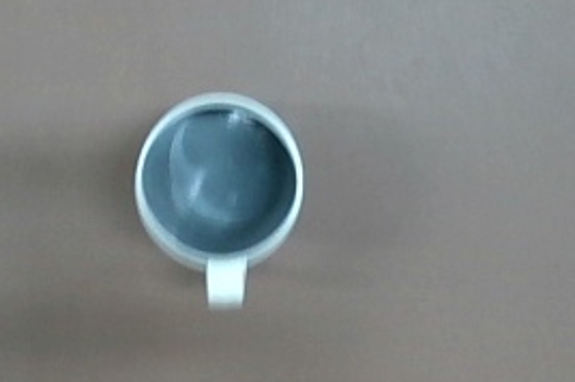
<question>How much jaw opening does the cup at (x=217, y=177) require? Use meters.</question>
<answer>0.092</answer>
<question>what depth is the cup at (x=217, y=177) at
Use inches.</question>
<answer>19.4</answer>
